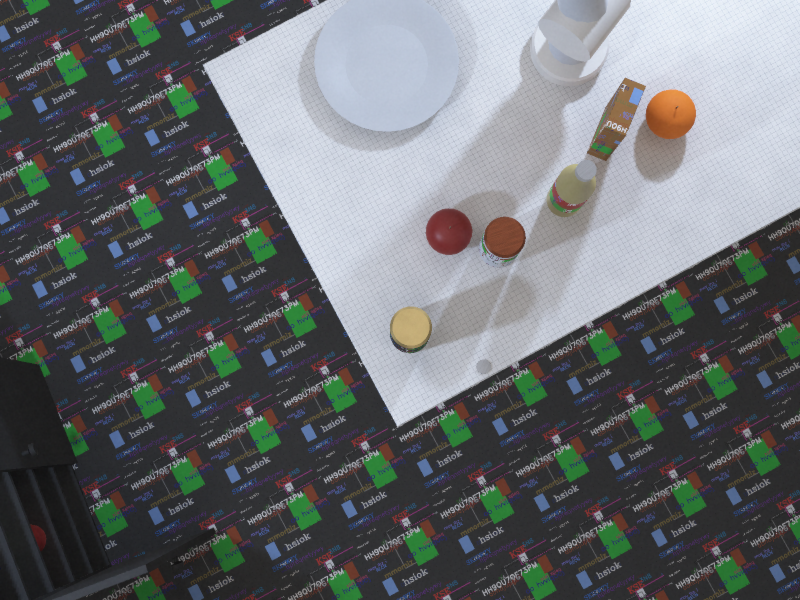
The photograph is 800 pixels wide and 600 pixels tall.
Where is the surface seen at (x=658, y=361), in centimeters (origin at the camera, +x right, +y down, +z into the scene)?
(61.3, 14.6, 282.5)

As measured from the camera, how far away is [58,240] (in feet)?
9.341

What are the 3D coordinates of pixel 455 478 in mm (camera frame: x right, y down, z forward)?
(130, 418, 2791)

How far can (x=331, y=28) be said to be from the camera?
79.36 inches

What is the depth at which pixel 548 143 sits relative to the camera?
201.7 centimetres

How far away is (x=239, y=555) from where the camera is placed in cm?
276.8

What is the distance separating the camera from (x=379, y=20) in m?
2.032

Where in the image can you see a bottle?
[572,188]

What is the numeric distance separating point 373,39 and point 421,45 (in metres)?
0.082

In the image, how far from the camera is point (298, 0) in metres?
2.917

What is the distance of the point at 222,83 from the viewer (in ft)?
6.643

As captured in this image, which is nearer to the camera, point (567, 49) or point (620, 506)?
point (567, 49)

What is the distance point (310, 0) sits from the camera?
9.570ft

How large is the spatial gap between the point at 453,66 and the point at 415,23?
10.2cm

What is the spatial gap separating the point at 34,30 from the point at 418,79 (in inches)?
51.39

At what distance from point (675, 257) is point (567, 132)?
0.912 ft

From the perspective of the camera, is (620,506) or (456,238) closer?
(456,238)

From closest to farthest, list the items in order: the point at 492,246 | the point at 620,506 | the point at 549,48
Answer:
the point at 492,246
the point at 549,48
the point at 620,506
